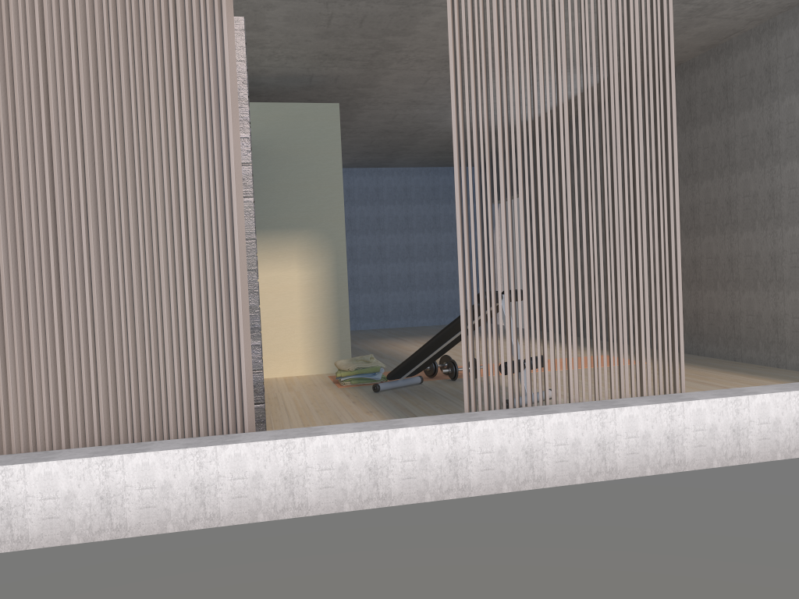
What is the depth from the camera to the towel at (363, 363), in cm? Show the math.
Edges: (335, 366), (379, 360)
Physical span across the line of sight: about 37.2 cm
Span in the image = sqrt((379 - 335)^2 + (366 - 360)^2) = 44 px
Focal length: about 690 px
Distance = focal length * physical span / span in the image = 690 * 37.2 / 44 = 583.4 cm
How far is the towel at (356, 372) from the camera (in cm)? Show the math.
Edges: (335, 374), (383, 369)
Physical span across the line of sight: about 40.2 cm
Span in the image = sqrt((383 - 335)^2 + (374 - 369)^2) = 48 px
Distance = focal length * physical span / span in the image = 690 * 40.2 / 48 = 577.9 cm
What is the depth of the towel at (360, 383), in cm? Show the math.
Edges: (337, 382), (384, 380)
Physical span across the line of sight: about 39.8 cm
Span in the image = sqrt((384 - 337)^2 + (382 - 380)^2) = 47 px
Distance = focal length * physical span / span in the image = 690 * 39.8 / 47 = 584.3 cm
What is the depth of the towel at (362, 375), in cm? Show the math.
Edges: (336, 377), (383, 373)
Physical span across the line of sight: about 40.0 cm
Span in the image = sqrt((383 - 336)^2 + (377 - 373)^2) = 47 px
Distance = focal length * physical span / span in the image = 690 * 40.0 / 47 = 587.2 cm
